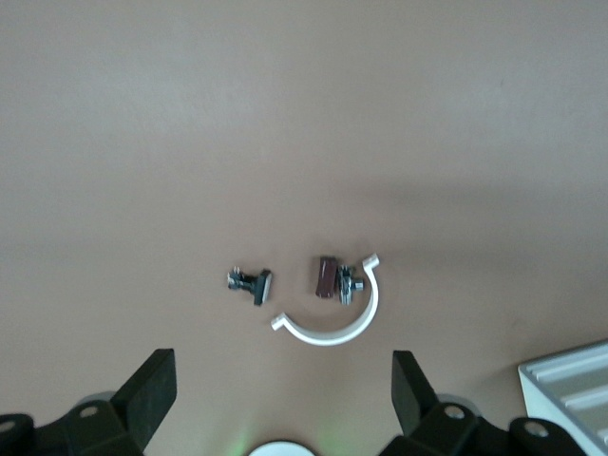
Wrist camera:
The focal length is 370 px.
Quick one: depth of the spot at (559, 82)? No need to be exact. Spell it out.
Fifty-two centimetres.
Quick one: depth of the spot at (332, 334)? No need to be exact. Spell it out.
Sixty centimetres.
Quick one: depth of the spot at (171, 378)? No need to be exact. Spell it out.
Fifteen centimetres.
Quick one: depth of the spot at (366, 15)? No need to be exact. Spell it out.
Forty-nine centimetres.
